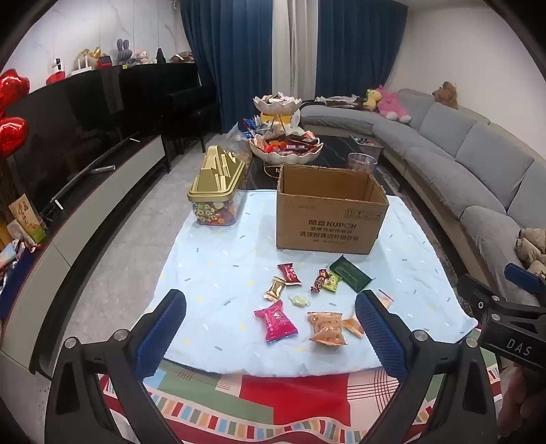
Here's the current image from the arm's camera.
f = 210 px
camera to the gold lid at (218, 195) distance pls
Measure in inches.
19.5 in
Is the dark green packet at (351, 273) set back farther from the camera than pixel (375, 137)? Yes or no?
no
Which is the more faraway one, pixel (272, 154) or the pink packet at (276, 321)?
pixel (272, 154)
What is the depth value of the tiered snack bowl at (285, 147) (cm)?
70.1 cm
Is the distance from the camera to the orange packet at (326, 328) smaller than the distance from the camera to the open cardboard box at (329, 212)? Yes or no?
yes
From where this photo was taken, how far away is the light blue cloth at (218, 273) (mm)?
442 mm
